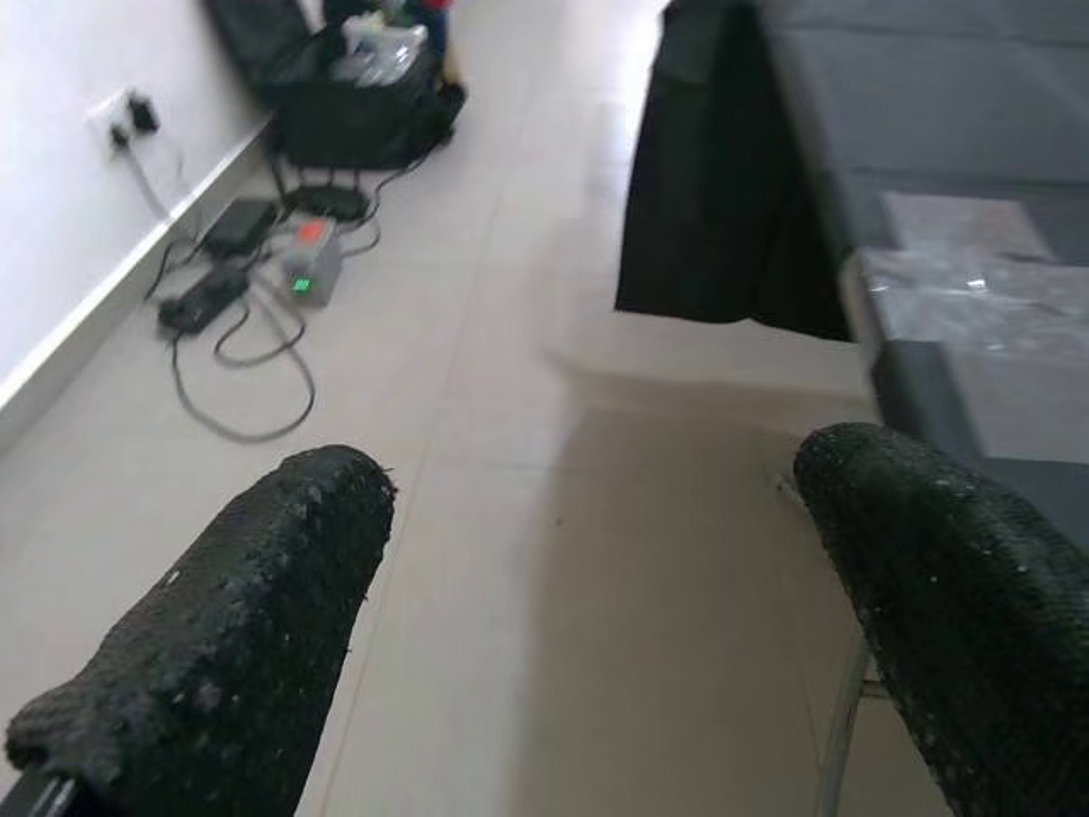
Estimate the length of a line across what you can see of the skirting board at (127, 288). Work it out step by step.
Actual span: about 6.9 cm
Edges: (112, 273), (141, 301)
Apparent span = sqrt((141 - 112)^2 + (301 - 273)^2) = 40 px
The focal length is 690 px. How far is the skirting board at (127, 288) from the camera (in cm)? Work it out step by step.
Distance = focal length * actual span / apparent span = 690 * 6.9 / 40 = 119.0 cm
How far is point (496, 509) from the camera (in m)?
0.976
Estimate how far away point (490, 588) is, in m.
0.900
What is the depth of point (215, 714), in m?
0.057
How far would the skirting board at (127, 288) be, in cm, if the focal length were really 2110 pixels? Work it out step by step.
Distance = focal length * actual span / apparent span = 2110 * 6.9 / 40 = 364.0 cm
